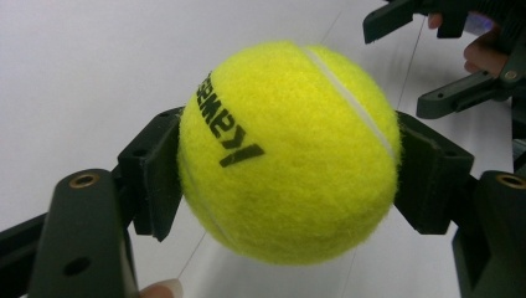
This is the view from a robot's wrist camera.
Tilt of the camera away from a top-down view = 32°
